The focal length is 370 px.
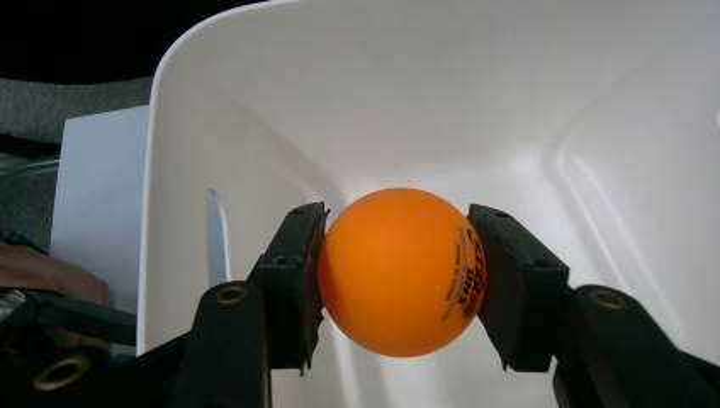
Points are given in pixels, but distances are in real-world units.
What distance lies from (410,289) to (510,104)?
0.191 meters

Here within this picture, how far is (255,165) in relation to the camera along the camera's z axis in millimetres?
196

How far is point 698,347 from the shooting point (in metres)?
0.212

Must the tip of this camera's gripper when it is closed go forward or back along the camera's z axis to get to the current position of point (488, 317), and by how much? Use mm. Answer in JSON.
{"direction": "back", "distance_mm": 27}

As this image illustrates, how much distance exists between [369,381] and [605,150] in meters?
0.215

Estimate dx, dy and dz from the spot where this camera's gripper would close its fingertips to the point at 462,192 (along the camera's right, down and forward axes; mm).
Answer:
(66, -14, 155)

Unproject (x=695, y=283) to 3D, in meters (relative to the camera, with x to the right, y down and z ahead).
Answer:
(0.191, 0.045, 0.209)

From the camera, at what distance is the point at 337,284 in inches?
3.23

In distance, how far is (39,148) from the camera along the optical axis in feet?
3.512

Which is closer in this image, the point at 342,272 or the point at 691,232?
the point at 342,272

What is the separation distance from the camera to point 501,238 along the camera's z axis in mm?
82

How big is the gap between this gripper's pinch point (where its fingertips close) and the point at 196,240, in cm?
6.7

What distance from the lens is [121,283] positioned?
0.805 feet

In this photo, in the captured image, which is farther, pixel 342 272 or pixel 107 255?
pixel 107 255

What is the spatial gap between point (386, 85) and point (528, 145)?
0.132 metres

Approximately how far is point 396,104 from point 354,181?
7.0 centimetres

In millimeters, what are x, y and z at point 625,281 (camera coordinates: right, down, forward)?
(171, 50, 235)

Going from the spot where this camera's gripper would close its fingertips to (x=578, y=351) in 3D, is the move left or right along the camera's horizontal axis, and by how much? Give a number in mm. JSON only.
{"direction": "right", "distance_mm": 30}

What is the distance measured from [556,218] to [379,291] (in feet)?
0.739

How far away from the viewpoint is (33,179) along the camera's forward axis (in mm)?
1080

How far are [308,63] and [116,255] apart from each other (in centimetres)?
19.6

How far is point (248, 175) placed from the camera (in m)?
0.189

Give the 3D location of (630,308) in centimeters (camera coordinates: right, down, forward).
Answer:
(4.7, 1.8, 6.4)

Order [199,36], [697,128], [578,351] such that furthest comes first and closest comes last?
[697,128]
[199,36]
[578,351]

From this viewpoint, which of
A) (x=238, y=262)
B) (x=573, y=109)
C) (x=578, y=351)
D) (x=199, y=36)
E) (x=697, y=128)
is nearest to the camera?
(x=578, y=351)

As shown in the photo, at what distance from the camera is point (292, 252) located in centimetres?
7.7

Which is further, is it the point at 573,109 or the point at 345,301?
the point at 573,109
